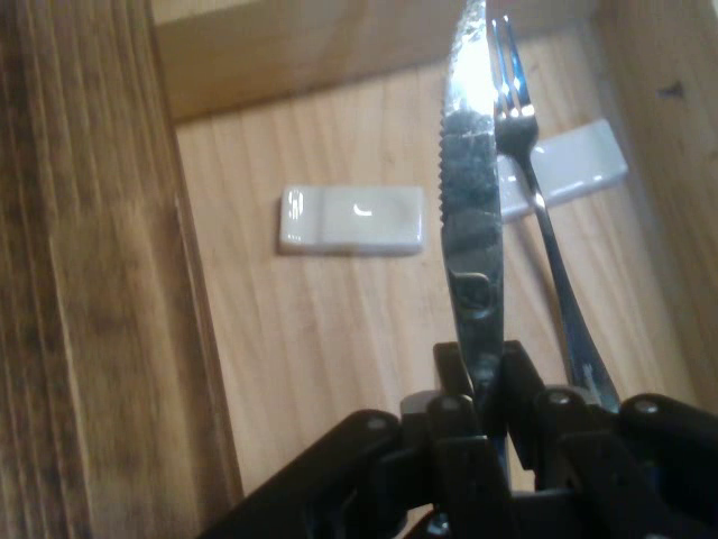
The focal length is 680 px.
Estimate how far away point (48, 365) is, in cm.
25.3
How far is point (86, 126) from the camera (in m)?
0.271
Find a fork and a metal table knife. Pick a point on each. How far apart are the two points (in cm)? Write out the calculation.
Fork: pixel (517, 126), depth: about 35.9 cm
Metal table knife: pixel (472, 244), depth: about 16.4 cm
Gap in the image plane: about 8.9 cm
Depth gap = 35.9 - 16.4 = 19.5 cm
Straight-line distance = sqrt(gap in the image plane^2 + depth gap^2) = sqrt(8.9^2 + 19.5^2) = 21.4 cm
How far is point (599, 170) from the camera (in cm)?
35.8
